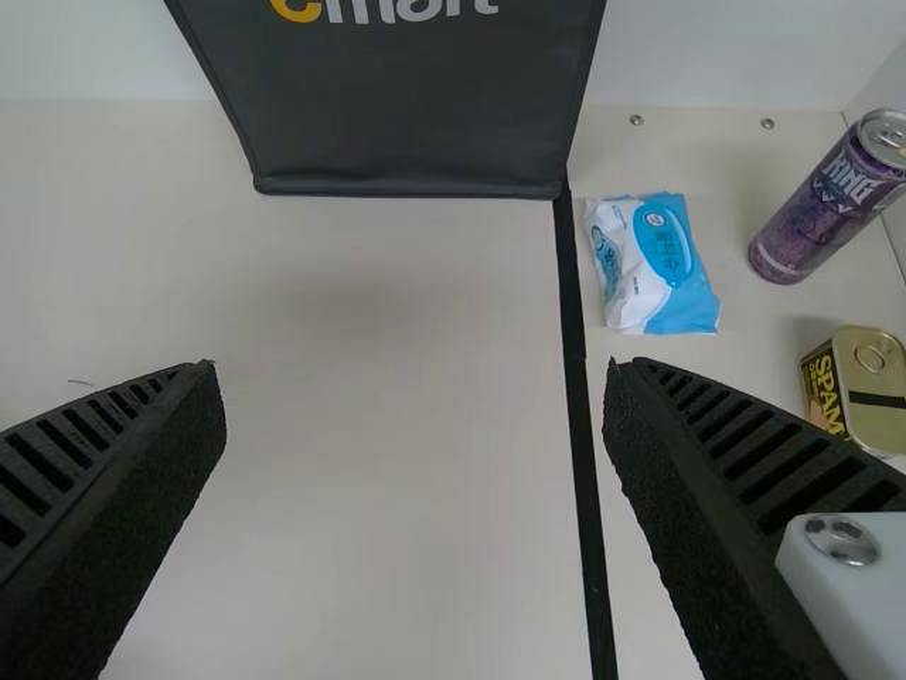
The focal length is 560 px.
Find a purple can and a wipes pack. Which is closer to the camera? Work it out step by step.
Purple can: pixel (859, 177), depth ~ 38.4 cm
Wipes pack: pixel (653, 275), depth ~ 43.9 cm
Depths: 38.4 < 43.9
Closer to the camera: purple can
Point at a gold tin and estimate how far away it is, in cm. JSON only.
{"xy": [854, 376], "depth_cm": 41.8}
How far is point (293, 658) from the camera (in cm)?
37.4
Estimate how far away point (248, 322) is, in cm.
47.8
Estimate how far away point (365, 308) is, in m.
0.486
